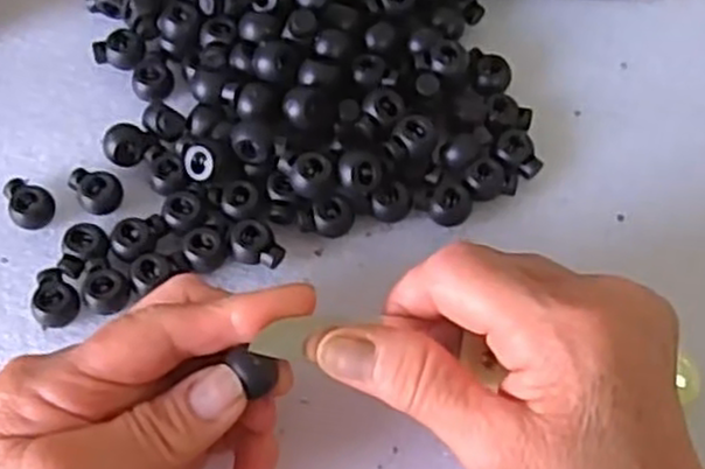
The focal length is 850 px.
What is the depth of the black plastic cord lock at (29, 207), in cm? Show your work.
Endpoints: (7, 204), (55, 204)
Physical size ≈ 1.9 cm
Size in the image = 55 - 7 = 48 px
Depth = focal length * physical size / size in the image = 850 * 1.9 / 48 = 33.6 cm
